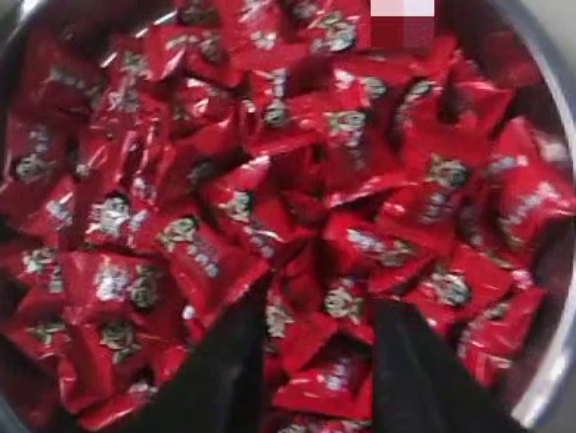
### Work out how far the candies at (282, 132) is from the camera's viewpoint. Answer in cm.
approx. 26.9 cm

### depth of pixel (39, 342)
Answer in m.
approx. 0.264 m

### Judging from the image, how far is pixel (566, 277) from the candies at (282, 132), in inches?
approx. 4.4 in

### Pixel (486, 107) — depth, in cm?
approx. 26.9 cm

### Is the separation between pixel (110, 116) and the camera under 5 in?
no

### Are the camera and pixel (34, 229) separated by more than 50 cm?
no

